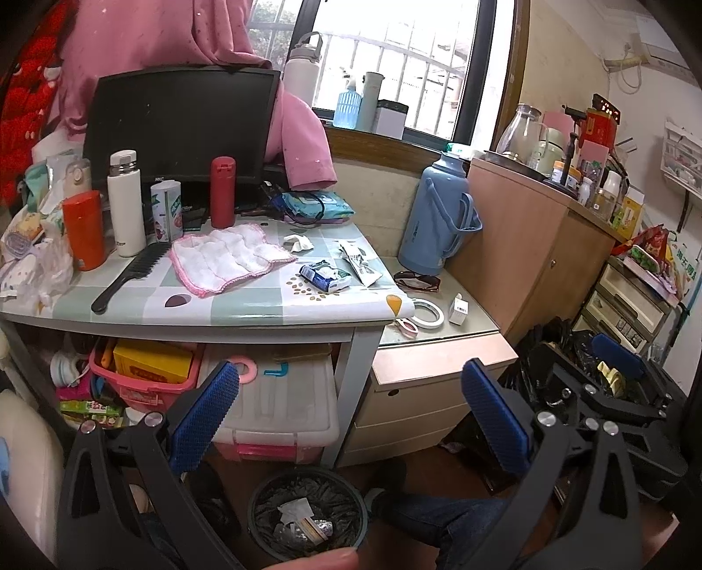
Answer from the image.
Point (367, 370) further away than point (419, 284)? Return JSON.

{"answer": false}

How far back from the lens is point (403, 203)? Use metres. Return JSON.

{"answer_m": 0.849}

Say the depth of point (435, 456). Use metres. Return JSON.

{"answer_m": 0.882}

Estimate the distance from the camera to point (401, 495). Use metres. Return JSON.

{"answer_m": 0.550}

Which object, point (418, 448) or point (533, 249), has more distance to the camera? Return JSON.

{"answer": "point (418, 448)"}

